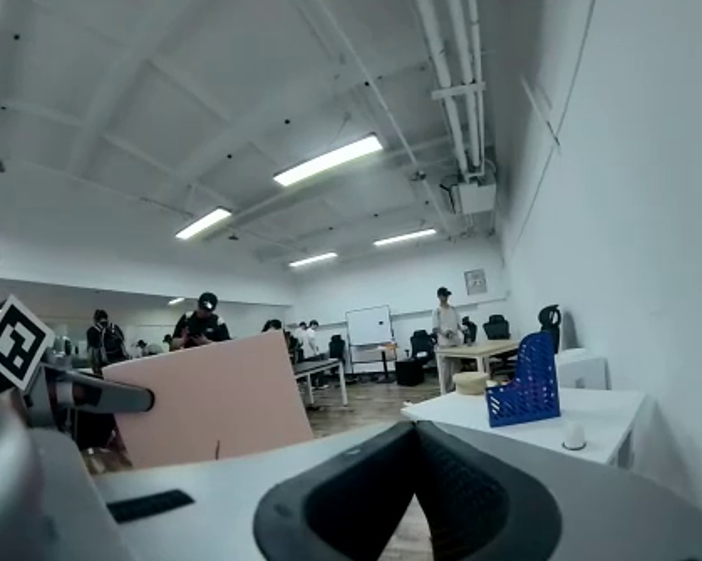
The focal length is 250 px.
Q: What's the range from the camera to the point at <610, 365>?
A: The point at <610, 365> has a depth from the camera of 2.7 ft.
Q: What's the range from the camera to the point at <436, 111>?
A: The point at <436, 111> has a depth from the camera of 8.9 ft.
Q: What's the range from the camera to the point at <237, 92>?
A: The point at <237, 92> has a depth from the camera of 8.2 ft.
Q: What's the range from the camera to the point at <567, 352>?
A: The point at <567, 352> has a depth from the camera of 3.7 ft.
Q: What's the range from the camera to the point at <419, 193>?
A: The point at <419, 193> has a depth from the camera of 14.3 ft.
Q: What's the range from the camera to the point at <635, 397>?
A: The point at <635, 397> has a depth from the camera of 1.6 ft.
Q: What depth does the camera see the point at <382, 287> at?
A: From the viewpoint of this photo, the point at <382, 287> is 20.3 ft away.
